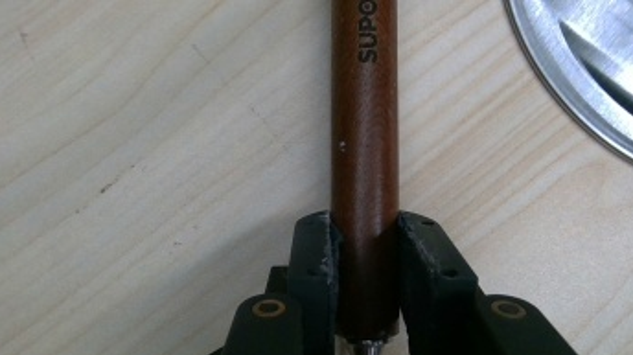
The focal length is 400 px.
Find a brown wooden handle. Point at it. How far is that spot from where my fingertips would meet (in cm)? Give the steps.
Where the fingertips would meet: at (363, 247), depth: about 11.4 cm
Brown wooden handle: at (365, 208), depth: about 8.8 cm
Forward = object depth - fingertip depth = 8.8 - 11.4 = -2.6 cm
Right of the fingertips: about -0.2 cm
Down from the fingertips: about -1.0 cm
Distance = sqrt(forward^2 + right^2 + down^2) = sqrt((-2.6)^2 + (-0.2)^2 + (-1.0)^2) = 2.8 cm
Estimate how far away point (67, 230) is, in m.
0.112
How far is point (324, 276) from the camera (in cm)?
7.3
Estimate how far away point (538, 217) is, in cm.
11.5
